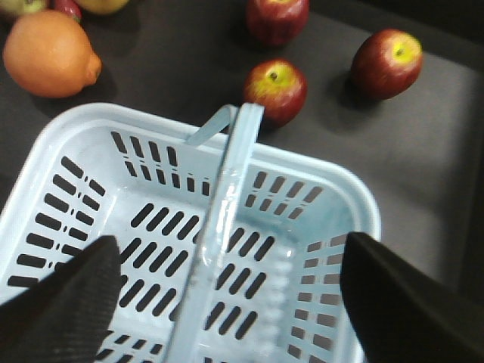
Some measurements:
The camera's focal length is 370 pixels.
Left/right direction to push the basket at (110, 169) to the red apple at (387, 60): right.
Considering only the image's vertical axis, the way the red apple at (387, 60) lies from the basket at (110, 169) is up.
